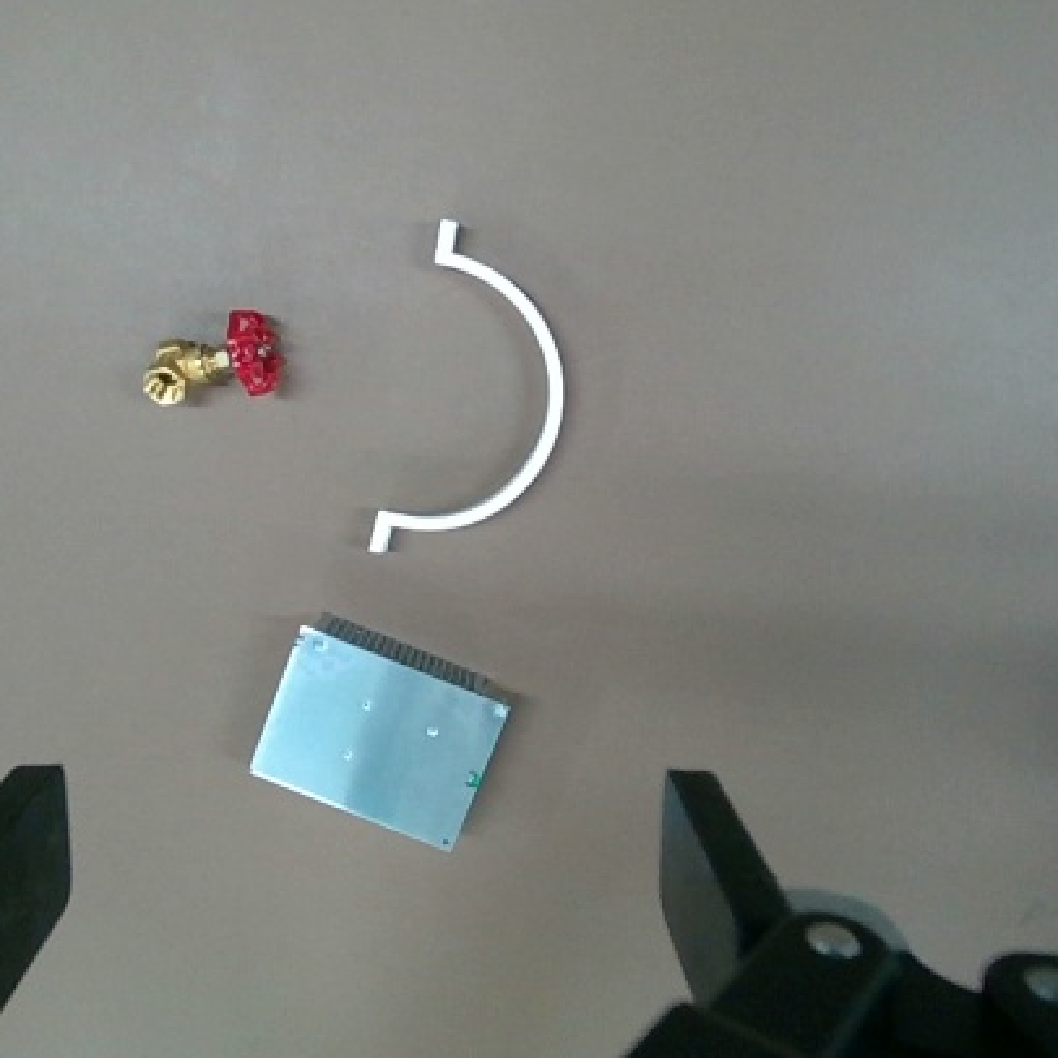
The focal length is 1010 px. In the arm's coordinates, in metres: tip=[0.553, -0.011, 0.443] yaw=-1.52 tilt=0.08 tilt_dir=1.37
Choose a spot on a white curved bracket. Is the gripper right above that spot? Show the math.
White curved bracket: at (386, 522)
Where the gripper would land: (469, 496)
Error right in the image ≈ -0.048 m
Error up in the image ≈ -0.013 m
Image right, in the arm's axes = (cos(yaw), sin(yaw)) = (cos(-1.52), sin(-1.52)) = (0.051, -0.999)
Image up, in the arm's axes = (-sin(yaw), cos(yaw)) = (0.999, 0.051)
Move = error right * image right + error up * image up = -0.048 * (0.051, -0.999) + (-0.013) * (0.999, 0.051) = (-0.015, 0.047) m
Target = tip + move = (0.553, -0.011) + (-0.015, 0.047) = (0.538, 0.036) m
Length of the move = sqrt((-0.015)^2 + 0.047^2) = 0.049 m
Lined up (within 0.02 m)? 0.049 >= 0.02, so no
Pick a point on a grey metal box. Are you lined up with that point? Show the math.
Grey metal box: at (381, 730)
Where the gripper would land: (469, 496)
Error right in the image ≈ -0.053 m
Error up in the image ≈ -0.134 m
Image right, in the arm's axes = (cos(yaw), sin(yaw)) = (cos(-1.52), sin(-1.52)) = (0.051, -0.999)
Image up, in the arm's axes = (-sin(yaw), cos(yaw)) = (0.999, 0.051)
Move = error right * image right + error up * image up = -0.053 * (0.051, -0.999) + (-0.134) * (0.999, 0.051) = (-0.137, 0.046) m
Target = tip + move = (0.553, -0.011) + (-0.137, 0.046) = (0.416, 0.035) m
Length of the move = sqrt((-0.137)^2 + 0.046^2) = 0.145 m
Lined up (within 0.02 m)? 0.145 >= 0.02, so no
